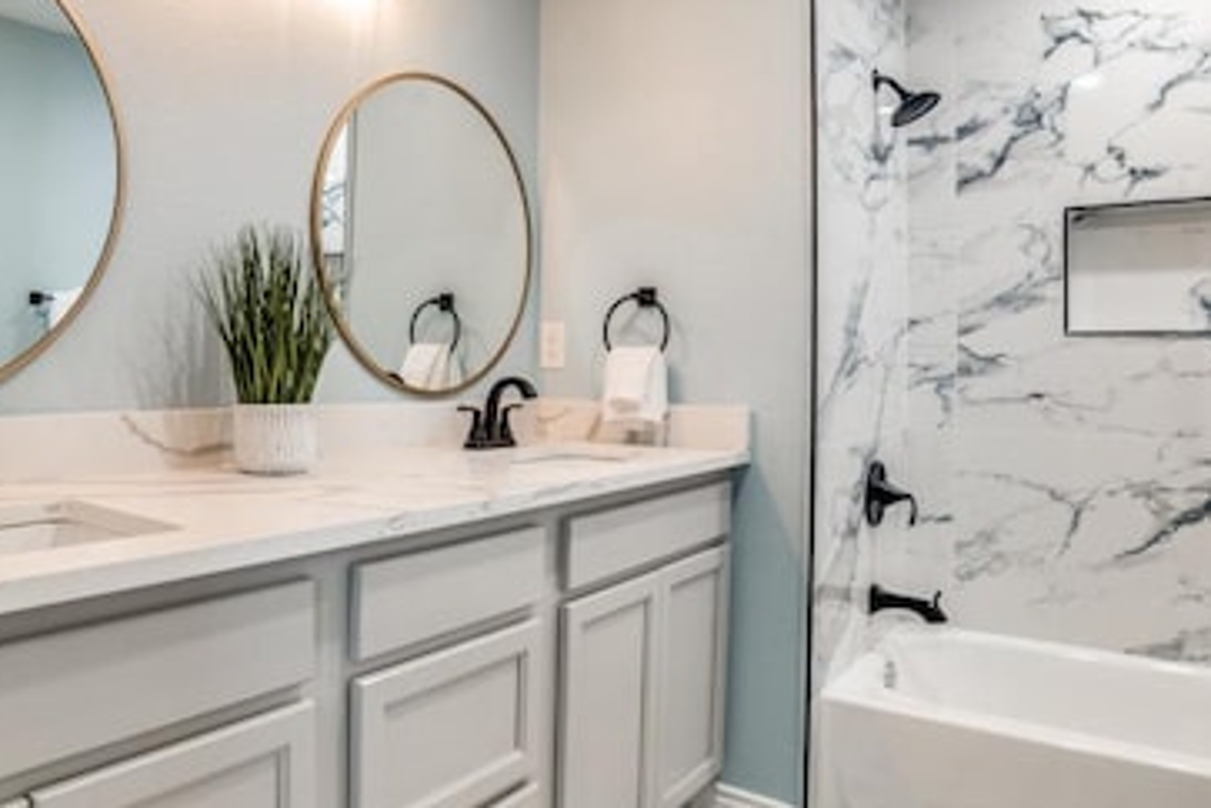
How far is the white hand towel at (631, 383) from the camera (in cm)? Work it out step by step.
Endpoints: (635, 346), (635, 421)
Real size ~ 18.4 cm
Size in pixels = 421 - 346 = 75 px
Focal length ~ 880 px
Distance from the camera = focal length * real size / size in pixels = 880 * 18.4 / 75 = 215.9 cm
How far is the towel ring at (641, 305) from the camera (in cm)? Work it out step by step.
Endpoints: (600, 327), (672, 327)
Real size ~ 18.6 cm
Size in pixels = 672 - 600 = 72 px
Distance from the camera = focal length * real size / size in pixels = 880 * 18.6 / 72 = 227.3 cm
